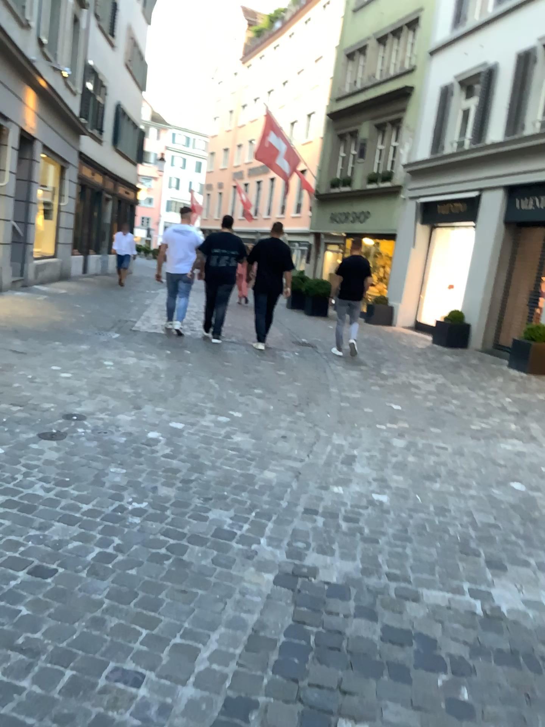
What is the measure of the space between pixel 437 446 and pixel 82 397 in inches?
107

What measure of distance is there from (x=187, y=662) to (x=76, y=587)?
53 centimetres

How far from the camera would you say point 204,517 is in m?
2.93

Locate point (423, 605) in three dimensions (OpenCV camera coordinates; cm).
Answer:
(59, 98, 238)

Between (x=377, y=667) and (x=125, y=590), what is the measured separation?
0.92 meters

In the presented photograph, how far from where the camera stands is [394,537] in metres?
2.98

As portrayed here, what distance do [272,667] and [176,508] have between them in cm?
117

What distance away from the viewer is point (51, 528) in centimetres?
256

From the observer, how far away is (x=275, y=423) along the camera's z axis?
4789 millimetres

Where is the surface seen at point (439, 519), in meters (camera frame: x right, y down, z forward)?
(0.90, 0.88, 3.26)

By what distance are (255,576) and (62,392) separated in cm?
274

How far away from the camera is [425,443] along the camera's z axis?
4730 millimetres

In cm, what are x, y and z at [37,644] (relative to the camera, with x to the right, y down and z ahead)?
(-71, 88, 185)

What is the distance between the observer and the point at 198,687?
5.91 ft

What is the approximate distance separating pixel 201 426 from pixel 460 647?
2.59 meters

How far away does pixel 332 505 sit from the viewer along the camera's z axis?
3.29 metres

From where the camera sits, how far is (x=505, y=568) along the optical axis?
2.77 m

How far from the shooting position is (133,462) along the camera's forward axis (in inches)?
136
